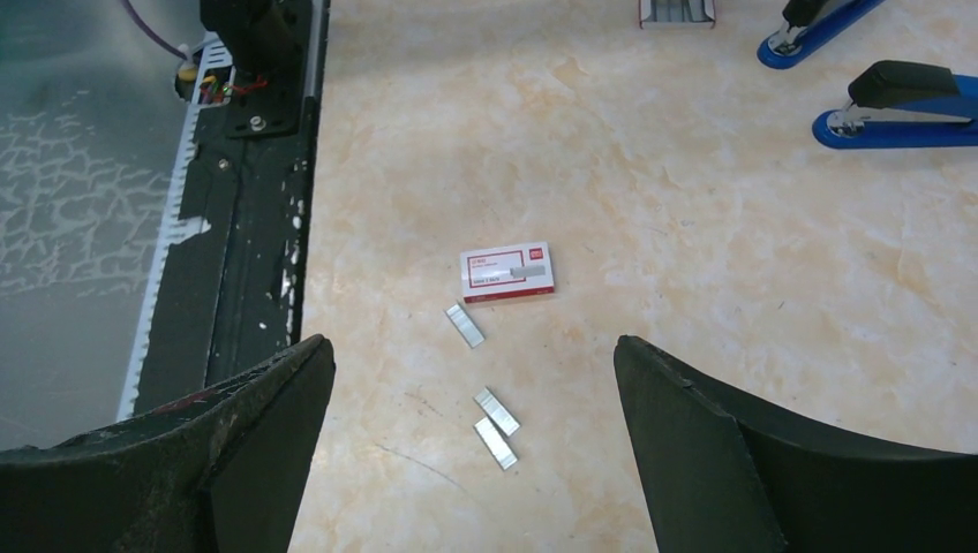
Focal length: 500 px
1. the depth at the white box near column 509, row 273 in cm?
37.8
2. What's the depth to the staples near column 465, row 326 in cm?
37.5
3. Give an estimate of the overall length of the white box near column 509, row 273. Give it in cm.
6.9
